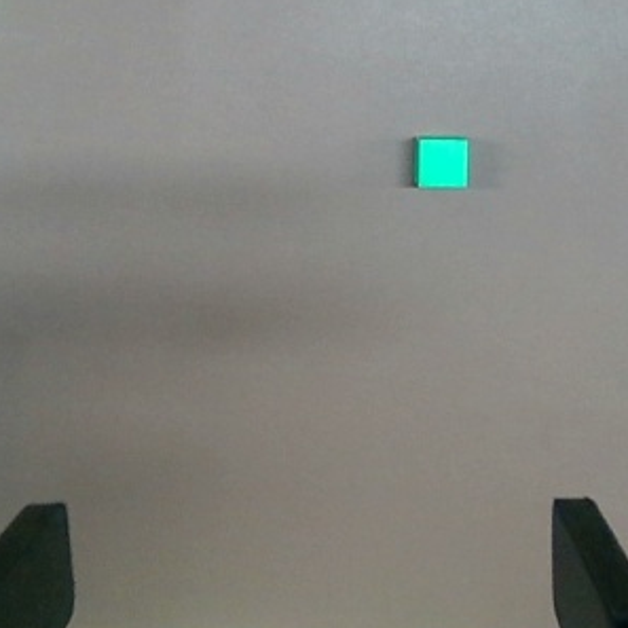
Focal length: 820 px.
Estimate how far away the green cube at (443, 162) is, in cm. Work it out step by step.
Real size ≈ 4.0 cm
Edges: (415, 162), (470, 162)
Size in the image = 470 − 415 = 55 px
Distance from the camera = focal length × real size / size in the image = 820 × 4.0 / 55 = 59.6 cm
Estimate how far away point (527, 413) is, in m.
0.655
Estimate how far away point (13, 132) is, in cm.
61.4
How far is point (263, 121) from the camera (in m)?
0.614
